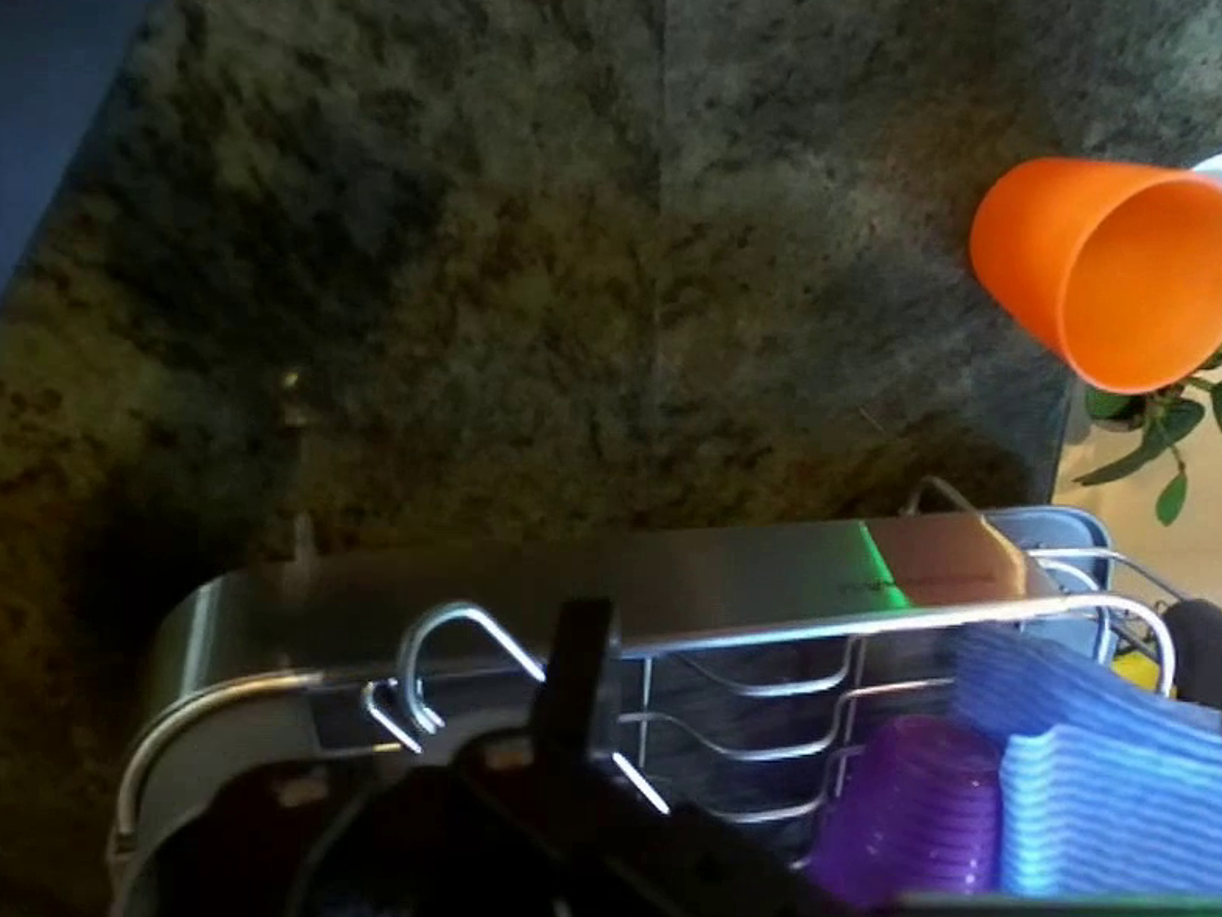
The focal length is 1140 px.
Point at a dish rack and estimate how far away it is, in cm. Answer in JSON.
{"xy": [762, 680], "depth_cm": 45.2}
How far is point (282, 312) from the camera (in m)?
0.39
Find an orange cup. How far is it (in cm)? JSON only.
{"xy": [1129, 293], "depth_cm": 42.8}
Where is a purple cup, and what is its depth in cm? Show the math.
Location: (907, 839)
Edge pixels: (826, 811), (999, 811)
Apparent size = 999 - 826 = 173 px
True size ≈ 7.0 cm
Distance from the camera = focal length * true size / apparent size = 1140 * 7.0 / 173 = 46.1 cm
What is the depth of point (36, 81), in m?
0.15
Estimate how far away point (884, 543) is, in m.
0.41
